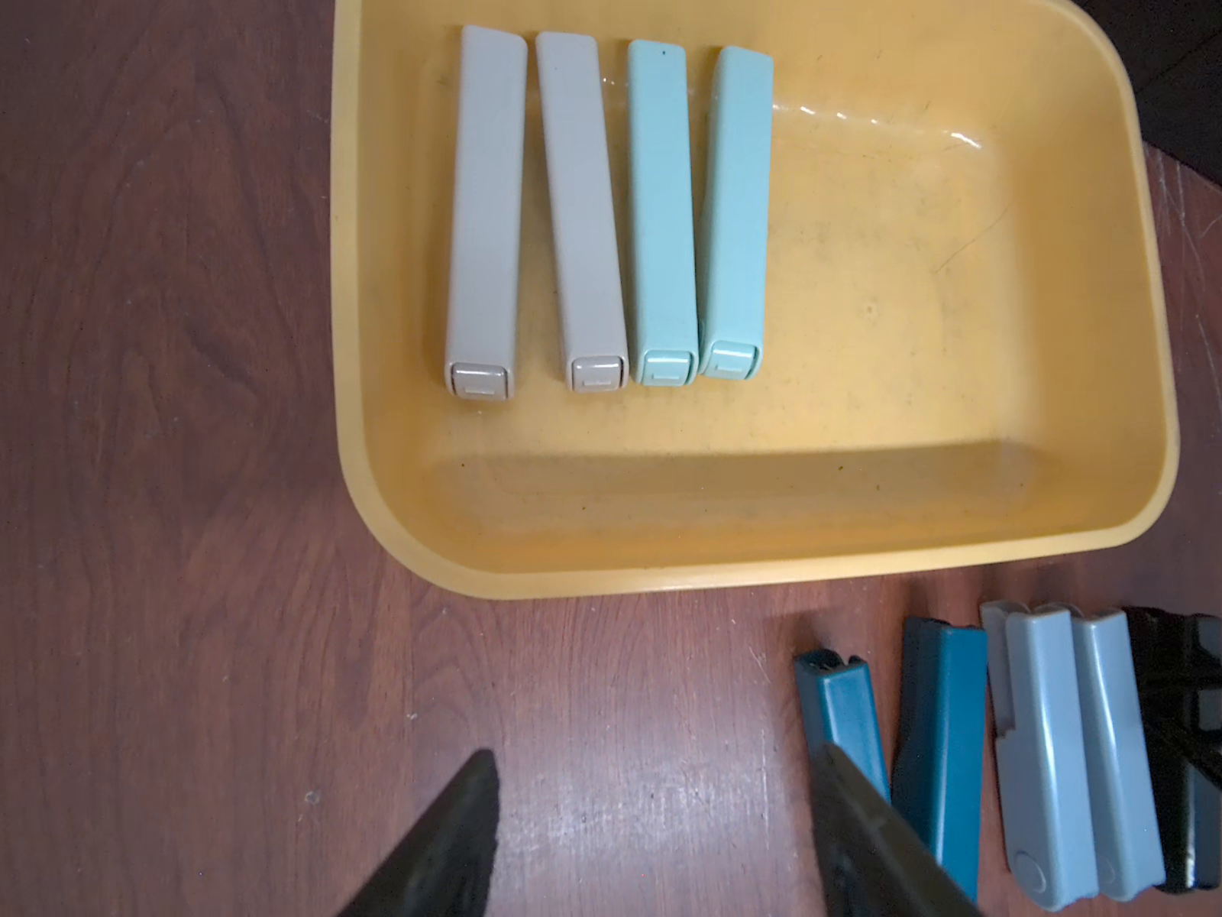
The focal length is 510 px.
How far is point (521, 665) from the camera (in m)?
0.229
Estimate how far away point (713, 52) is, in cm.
24.7
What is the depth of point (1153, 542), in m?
0.318
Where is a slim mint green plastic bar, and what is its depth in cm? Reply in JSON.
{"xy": [741, 119], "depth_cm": 23.8}
